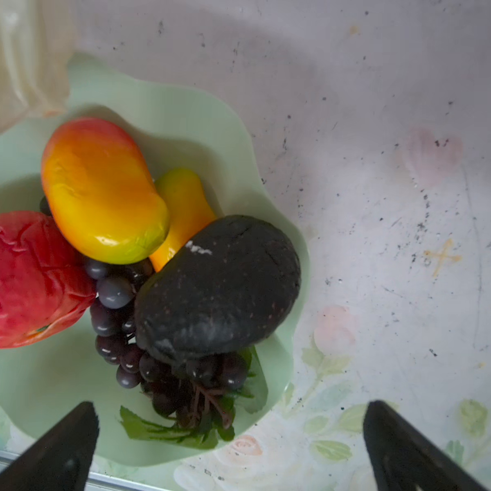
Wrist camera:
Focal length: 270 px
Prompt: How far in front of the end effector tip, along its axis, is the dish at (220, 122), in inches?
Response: Approximately 3.2 inches.

